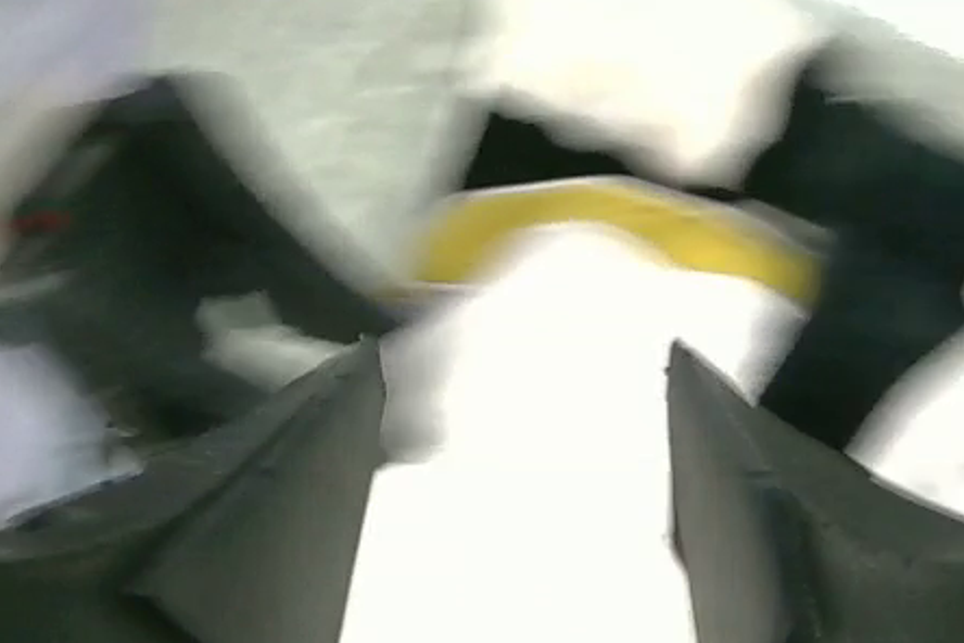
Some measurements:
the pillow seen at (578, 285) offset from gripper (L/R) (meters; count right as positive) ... +0.013
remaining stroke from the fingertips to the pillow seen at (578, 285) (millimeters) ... 86
